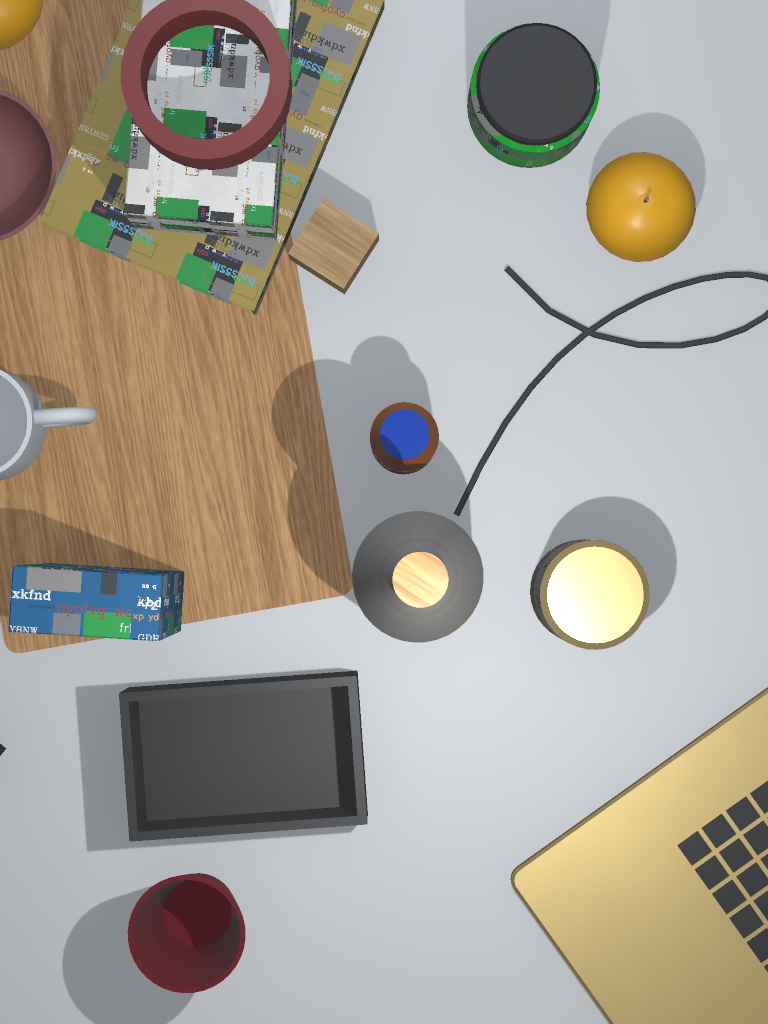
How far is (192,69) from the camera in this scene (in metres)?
1.683

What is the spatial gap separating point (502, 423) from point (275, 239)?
0.188 meters

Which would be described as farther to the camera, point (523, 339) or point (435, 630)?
point (523, 339)

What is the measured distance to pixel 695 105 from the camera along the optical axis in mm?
1797

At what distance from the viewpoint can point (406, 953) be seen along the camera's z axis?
1.792m

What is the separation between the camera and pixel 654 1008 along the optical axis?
1.780m

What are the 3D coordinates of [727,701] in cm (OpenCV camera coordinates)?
(22.1, 12.2, 179.4)

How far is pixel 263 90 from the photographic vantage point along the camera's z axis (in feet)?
5.521

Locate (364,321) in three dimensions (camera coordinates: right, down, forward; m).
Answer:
(-0.013, -0.123, 1.796)

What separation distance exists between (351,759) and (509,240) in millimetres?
349

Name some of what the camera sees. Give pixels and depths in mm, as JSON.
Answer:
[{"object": "cube", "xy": [333, 246], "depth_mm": 1754}, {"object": "can", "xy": [590, 593], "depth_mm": 1672}]

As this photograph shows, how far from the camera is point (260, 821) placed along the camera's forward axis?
1.733 metres

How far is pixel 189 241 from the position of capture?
1764 millimetres

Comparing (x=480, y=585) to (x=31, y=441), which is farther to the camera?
(x=31, y=441)

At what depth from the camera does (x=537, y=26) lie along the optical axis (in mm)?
1699

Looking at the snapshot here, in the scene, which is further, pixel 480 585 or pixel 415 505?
pixel 415 505

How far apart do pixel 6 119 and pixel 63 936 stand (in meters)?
0.525

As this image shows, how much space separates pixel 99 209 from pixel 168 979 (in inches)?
19.02
